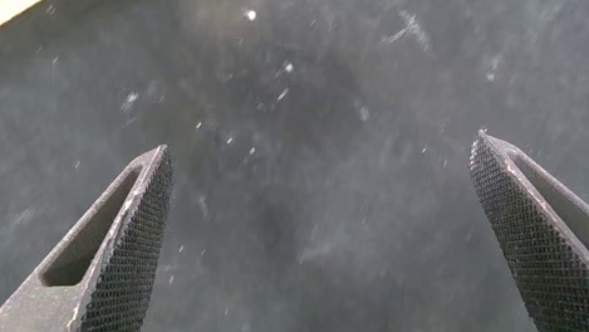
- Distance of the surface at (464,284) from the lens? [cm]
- 22.9 cm
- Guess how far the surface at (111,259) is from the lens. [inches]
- 3.2 in
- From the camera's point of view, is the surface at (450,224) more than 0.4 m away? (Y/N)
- N
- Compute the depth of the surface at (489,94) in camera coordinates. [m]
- 0.246 m
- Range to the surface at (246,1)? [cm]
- 22.7 cm
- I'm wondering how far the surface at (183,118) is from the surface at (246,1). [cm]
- 7.5 cm
